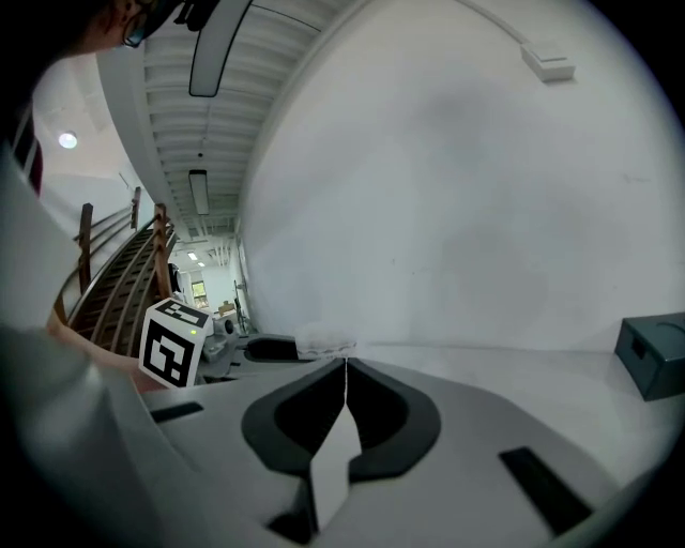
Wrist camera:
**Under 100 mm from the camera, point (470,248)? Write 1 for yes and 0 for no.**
0

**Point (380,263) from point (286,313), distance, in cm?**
96.5 cm

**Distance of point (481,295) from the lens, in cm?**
28.2 cm

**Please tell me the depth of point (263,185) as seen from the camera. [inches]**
46.7 in

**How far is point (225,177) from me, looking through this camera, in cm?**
178.0 cm

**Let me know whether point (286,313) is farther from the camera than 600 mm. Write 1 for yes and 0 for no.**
1

